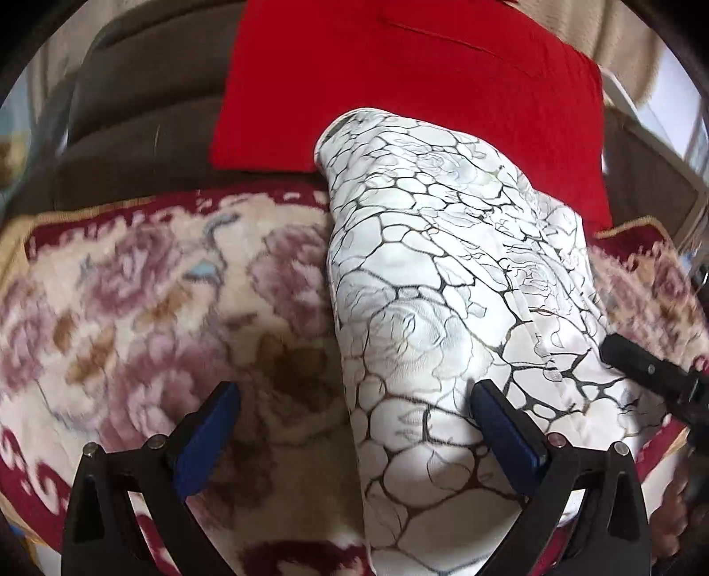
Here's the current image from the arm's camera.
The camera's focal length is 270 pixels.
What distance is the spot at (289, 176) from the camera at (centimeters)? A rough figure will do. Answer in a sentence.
The spot at (289, 176) appears at a camera distance of 31 cm.
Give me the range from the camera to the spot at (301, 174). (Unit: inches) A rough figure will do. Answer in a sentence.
The camera is separated from the spot at (301, 174) by 12 in.
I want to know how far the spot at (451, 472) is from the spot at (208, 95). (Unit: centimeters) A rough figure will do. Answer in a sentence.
Going straight from the spot at (451, 472) to the spot at (208, 95) covers 49 cm.
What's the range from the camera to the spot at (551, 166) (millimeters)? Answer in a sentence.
The spot at (551, 166) lies at roughly 383 mm from the camera.
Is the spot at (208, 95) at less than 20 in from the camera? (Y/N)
Y
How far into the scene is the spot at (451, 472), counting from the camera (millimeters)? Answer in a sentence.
The depth of the spot at (451, 472) is 79 mm.
